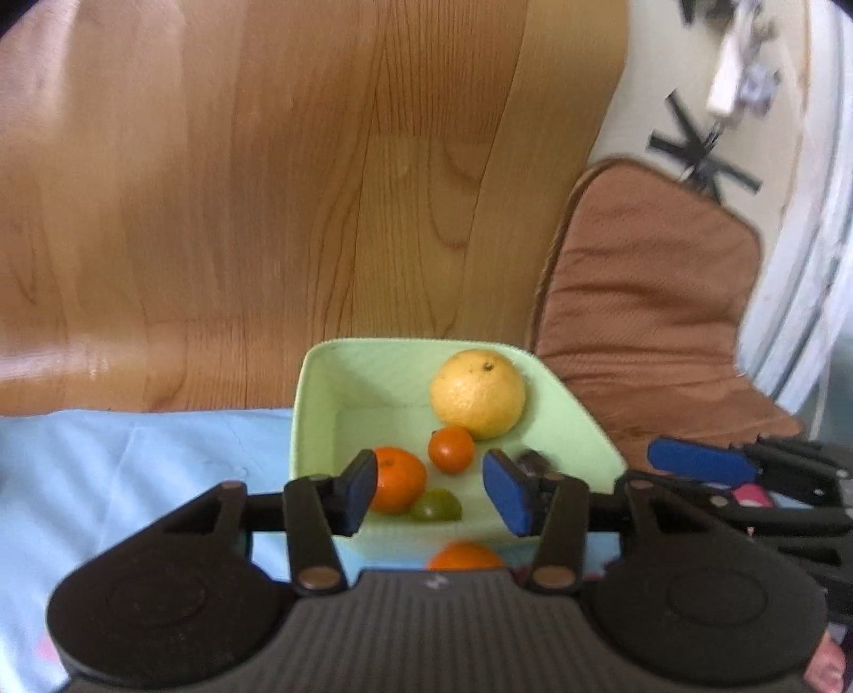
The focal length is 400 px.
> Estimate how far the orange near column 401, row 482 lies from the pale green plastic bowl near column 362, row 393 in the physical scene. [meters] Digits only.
0.10
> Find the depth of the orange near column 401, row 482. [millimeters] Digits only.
202
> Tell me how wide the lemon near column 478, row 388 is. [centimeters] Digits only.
6
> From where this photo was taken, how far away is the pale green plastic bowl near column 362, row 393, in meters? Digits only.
0.29
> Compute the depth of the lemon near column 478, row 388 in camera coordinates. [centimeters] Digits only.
25
